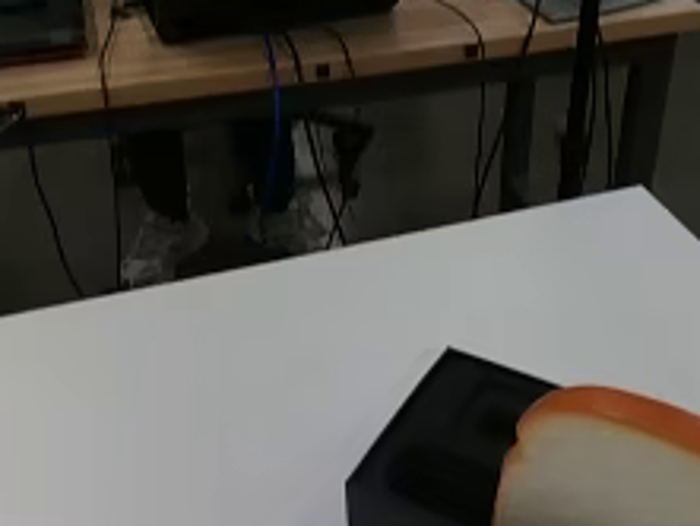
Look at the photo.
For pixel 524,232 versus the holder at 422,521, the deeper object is pixel 524,232.
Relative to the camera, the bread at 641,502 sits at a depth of 34.3 cm.
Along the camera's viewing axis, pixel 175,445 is 66.0 cm out.
